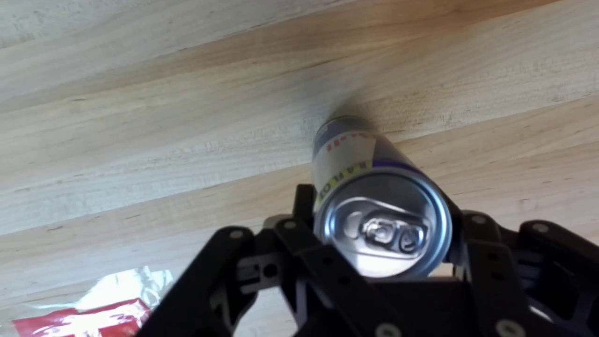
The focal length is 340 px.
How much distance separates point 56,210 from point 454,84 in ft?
1.065

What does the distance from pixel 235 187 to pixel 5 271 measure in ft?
0.727

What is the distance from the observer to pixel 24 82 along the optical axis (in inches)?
9.95

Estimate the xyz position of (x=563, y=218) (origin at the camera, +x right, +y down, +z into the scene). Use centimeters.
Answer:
(20.1, 4.1, 26.4)

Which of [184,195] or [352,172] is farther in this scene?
[184,195]

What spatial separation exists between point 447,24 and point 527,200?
146mm

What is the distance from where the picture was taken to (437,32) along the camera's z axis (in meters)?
0.232

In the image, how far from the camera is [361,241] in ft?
0.448

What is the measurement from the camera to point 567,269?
10.8cm

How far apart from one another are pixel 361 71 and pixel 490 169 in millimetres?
122

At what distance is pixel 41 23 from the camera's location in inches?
9.48

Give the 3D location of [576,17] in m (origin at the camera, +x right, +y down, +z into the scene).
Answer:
(0.181, -0.097, 0.226)

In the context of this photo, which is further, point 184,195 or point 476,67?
point 184,195

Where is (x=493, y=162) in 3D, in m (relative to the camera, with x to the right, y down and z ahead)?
(0.142, -0.002, 0.254)

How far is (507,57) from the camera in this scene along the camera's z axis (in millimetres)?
235

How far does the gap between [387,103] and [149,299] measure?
0.856 ft

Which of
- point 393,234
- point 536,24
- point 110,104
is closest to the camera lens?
point 393,234

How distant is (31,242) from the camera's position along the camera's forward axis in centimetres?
28.9

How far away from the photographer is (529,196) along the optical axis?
0.261 m

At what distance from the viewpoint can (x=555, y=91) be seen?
0.239m

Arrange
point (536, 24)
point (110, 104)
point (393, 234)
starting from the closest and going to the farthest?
1. point (393, 234)
2. point (536, 24)
3. point (110, 104)

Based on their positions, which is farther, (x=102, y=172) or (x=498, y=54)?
(x=102, y=172)

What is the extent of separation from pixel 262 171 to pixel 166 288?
0.138 meters
